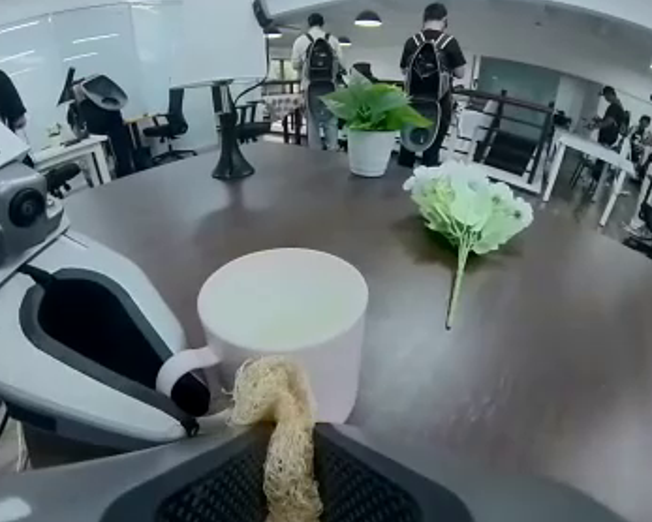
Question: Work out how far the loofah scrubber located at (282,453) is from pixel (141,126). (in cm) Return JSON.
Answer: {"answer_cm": 434}

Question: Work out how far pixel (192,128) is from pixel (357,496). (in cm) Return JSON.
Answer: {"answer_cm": 467}

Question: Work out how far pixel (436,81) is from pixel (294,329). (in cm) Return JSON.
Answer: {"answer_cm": 250}

